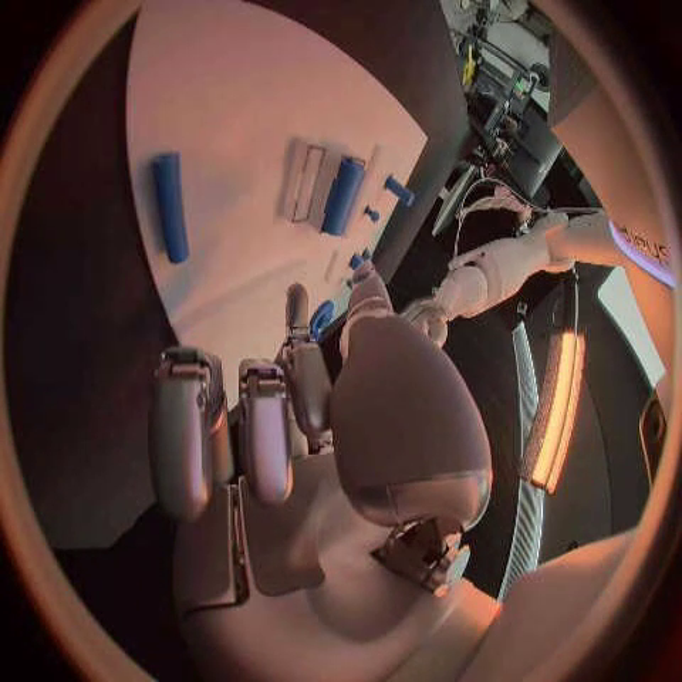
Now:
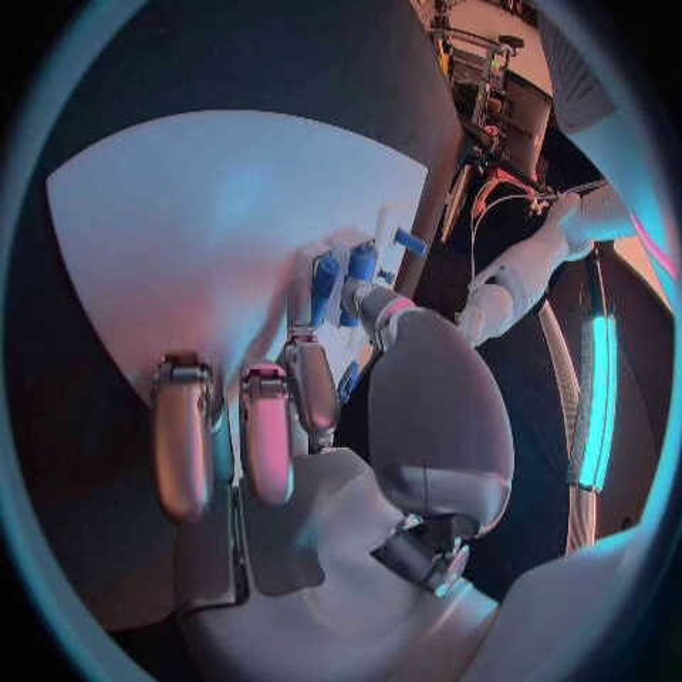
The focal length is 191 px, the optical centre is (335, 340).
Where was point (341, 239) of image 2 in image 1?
[335, 145]
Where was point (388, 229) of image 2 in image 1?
[381, 170]
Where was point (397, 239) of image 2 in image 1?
[388, 184]
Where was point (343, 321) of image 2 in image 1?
[326, 226]
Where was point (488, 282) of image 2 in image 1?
[468, 264]
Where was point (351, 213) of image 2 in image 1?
[349, 134]
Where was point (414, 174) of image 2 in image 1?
[413, 134]
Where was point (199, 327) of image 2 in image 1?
[204, 160]
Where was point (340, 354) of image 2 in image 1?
[317, 278]
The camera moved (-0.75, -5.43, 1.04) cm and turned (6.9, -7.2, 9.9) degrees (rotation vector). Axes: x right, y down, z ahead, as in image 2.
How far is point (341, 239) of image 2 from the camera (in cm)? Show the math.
Match in image 1: (335, 145)
Lens distortion: too large to triangulate
Estimated depth ≈ 14.5 cm
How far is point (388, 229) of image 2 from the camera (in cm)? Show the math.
Match in image 1: (381, 170)
Lens distortion: too large to triangulate
Estimated depth ≈ 21.0 cm
